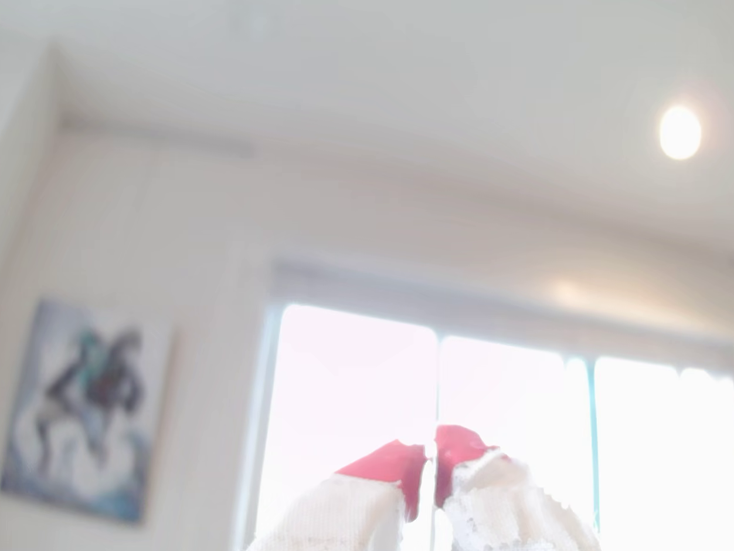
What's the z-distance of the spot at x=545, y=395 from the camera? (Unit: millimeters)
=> 1784
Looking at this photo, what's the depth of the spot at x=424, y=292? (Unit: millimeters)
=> 1838
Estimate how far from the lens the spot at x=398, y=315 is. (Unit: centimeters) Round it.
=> 180
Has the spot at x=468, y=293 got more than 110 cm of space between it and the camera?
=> Yep.
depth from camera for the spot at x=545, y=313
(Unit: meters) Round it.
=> 1.86
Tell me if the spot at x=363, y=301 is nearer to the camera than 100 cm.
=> Nope.
